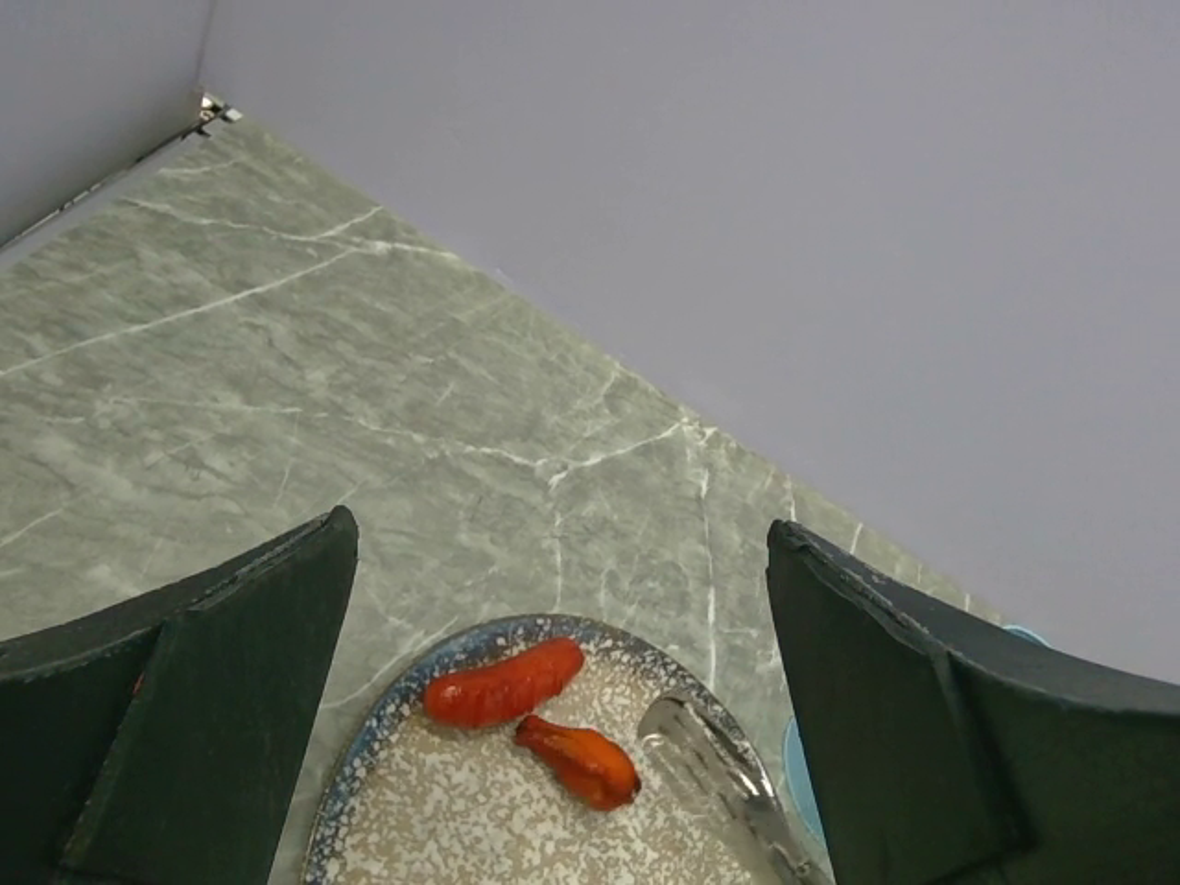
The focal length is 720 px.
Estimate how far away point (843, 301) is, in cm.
54.7
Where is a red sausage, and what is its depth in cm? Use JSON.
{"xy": [506, 690], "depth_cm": 35.3}
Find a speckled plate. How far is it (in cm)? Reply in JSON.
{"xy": [428, 802], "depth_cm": 33.1}
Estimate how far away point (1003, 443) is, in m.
0.60
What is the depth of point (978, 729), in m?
0.07
